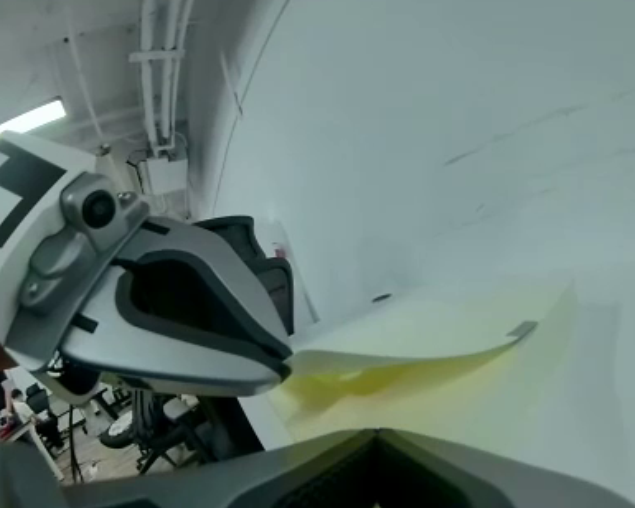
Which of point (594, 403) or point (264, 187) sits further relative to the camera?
point (264, 187)

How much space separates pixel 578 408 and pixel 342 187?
952mm

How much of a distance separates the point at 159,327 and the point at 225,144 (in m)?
2.40

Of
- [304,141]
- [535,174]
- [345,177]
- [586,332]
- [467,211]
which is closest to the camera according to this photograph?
[586,332]

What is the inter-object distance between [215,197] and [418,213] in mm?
2816

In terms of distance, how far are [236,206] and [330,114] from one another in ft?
5.22

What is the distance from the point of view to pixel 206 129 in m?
2.63

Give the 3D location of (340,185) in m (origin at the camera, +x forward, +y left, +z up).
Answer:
(0.976, -0.083, 0.264)

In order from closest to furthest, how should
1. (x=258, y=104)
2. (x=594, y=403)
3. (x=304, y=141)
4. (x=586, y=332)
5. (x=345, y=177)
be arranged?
(x=594, y=403) → (x=586, y=332) → (x=345, y=177) → (x=304, y=141) → (x=258, y=104)

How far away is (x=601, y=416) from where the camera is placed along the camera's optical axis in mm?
73

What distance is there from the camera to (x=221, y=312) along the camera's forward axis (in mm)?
127

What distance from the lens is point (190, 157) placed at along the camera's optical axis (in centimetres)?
361.9

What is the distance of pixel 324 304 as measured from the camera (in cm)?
136.3

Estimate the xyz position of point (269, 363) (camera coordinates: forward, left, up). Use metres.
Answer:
(0.108, 0.023, -0.048)

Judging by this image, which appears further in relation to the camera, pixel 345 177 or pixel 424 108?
pixel 345 177

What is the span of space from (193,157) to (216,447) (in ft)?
12.21

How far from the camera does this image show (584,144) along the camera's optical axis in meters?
0.29

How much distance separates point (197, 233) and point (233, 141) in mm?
2100

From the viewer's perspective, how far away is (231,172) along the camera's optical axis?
7.173 feet

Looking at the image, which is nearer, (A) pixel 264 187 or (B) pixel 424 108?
(B) pixel 424 108

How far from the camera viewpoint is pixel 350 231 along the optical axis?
994mm

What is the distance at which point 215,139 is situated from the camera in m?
2.42

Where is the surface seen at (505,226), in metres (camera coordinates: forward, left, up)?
(0.470, -0.417, 0.082)
